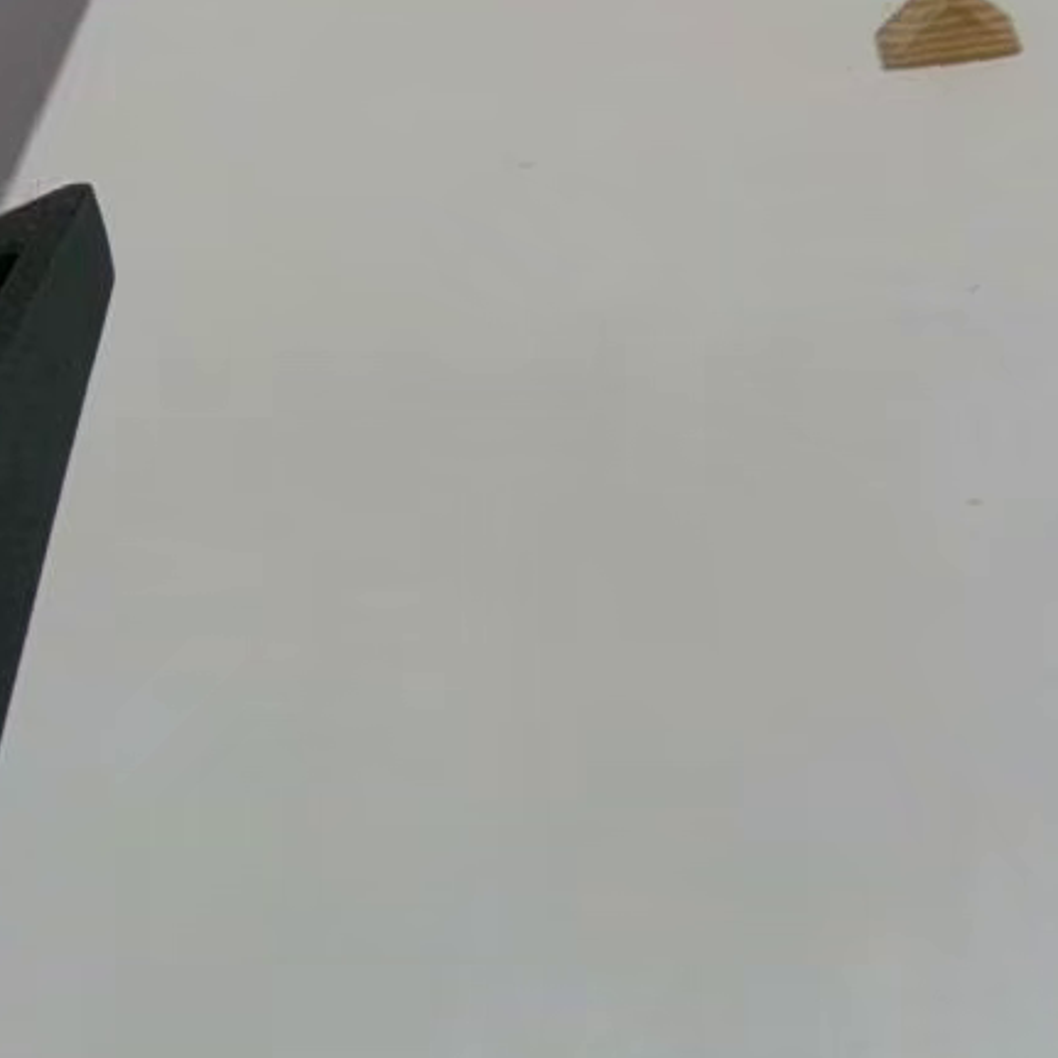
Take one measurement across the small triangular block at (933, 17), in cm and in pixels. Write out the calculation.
True size ≈ 4.1 cm
Endpoints: (884, 23), (1001, 10)
Apparent size = sqrt((1001 - 884)^2 + (23 - 10)^2) = 118 px
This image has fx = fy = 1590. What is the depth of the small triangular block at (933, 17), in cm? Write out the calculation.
Distance = focal length * true size / apparent size = 1590 * 4.1 / 118 = 55.2 cm
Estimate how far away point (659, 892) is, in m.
0.337
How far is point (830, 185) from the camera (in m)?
0.509
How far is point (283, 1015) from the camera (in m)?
0.328
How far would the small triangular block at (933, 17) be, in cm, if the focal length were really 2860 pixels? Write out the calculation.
Distance = focal length * true size / apparent size = 2860 * 4.1 / 118 = 99.4 cm
